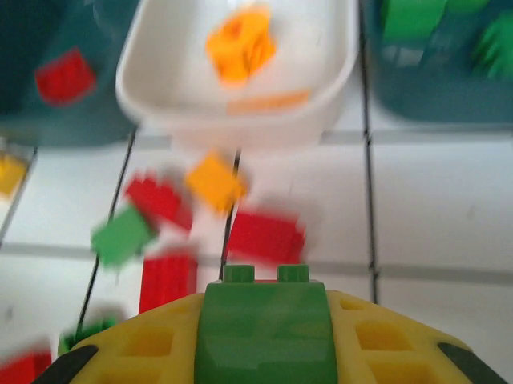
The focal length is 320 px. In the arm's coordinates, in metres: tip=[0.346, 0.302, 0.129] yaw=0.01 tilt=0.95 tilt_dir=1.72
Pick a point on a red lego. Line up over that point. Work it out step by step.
Red lego: pixel (170, 272)
Going straight down, the gripper lands at: (263, 311)
Offset right in the image ~ -0.080 m
Offset up in the image ~ 0.038 m
Image right, in the arm's axes = (cos(yaw), sin(yaw)) = (cos(0.01), sin(0.01)) = (1.000, 0.010)
Image up, in the arm's axes = (-sin(yaw), cos(yaw)) = (-0.010, 1.000)
Move = offset right * image right + offset up * image up = -0.080 * (1.000, 0.010) + 0.038 * (-0.010, 1.000) = (-0.080, 0.037) m
New position = tip + move = (0.346, 0.302) + (-0.080, 0.037) = (0.266, 0.339) m
Length of the move = sqrt((-0.080)**2 + 0.037**2) = 0.088 m
Lined up before the move (within 0.02 m)? 0.088 >= 0.02, so no
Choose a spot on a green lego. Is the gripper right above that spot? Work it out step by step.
Green lego: pixel (264, 332)
Going straight down, the gripper lands at: (263, 311)
Offset right in the image ~ 0.006 m
Offset up in the image ~ -0.008 m
Image right, in the arm's axes = (cos(yaw), sin(yaw)) = (cos(0.01), sin(0.01)) = (1.000, 0.010)
Image up, in the arm's axes = (-sin(yaw), cos(yaw)) = (-0.010, 1.000)
Move = offset right * image right + offset up * image up = 0.006 * (1.000, 0.010) + (-0.008) * (-0.010, 1.000) = (0.006, -0.008) m
New position = tip + move = (0.346, 0.302) + (0.006, -0.008) = (0.352, 0.294) m
Length of the move = sqrt(0.006**2 + (-0.008)**2) = 0.010 m
Lined up (within 0.02 m)? 0.010 < 0.02, so yes
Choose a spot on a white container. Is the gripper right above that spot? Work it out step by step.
White container: pixel (170, 90)
Going straight down, the gripper lands at: (263, 311)
Offset right in the image ~ -0.097 m
Offset up in the image ~ 0.198 m
Image right, in the arm's axes = (cos(yaw), sin(yaw)) = (cos(0.01), sin(0.01)) = (1.000, 0.010)
Image up, in the arm's axes = (-sin(yaw), cos(yaw)) = (-0.010, 1.000)
Move = offset right * image right + offset up * image up = -0.097 * (1.000, 0.010) + 0.198 * (-0.010, 1.000) = (-0.099, 0.197) m
New position = tip + move = (0.346, 0.302) + (-0.099, 0.197) = (0.247, 0.499) m
Length of the move = sqrt((-0.099)**2 + 0.197**2) = 0.220 m
Lined up (within 0.02 m)? 0.220 >= 0.02, so no
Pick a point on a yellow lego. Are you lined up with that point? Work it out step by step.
Yellow lego: pixel (214, 182)
Going straight down, the gripper lands at: (263, 311)
Offset right in the image ~ -0.053 m
Offset up in the image ~ 0.102 m
Image right, in the arm's axes = (cos(yaw), sin(yaw)) = (cos(0.01), sin(0.01)) = (1.000, 0.010)
Image up, in the arm's axes = (-sin(yaw), cos(yaw)) = (-0.010, 1.000)
Move = offset right * image right + offset up * image up = -0.053 * (1.000, 0.010) + 0.102 * (-0.010, 1.000) = (-0.054, 0.101) m
New position = tip + move = (0.346, 0.302) + (-0.054, 0.101) = (0.292, 0.403) m
Length of the move = sqrt((-0.054)**2 + 0.101**2) = 0.115 m
Lined up (within 0.02 m)? 0.115 >= 0.02, so no
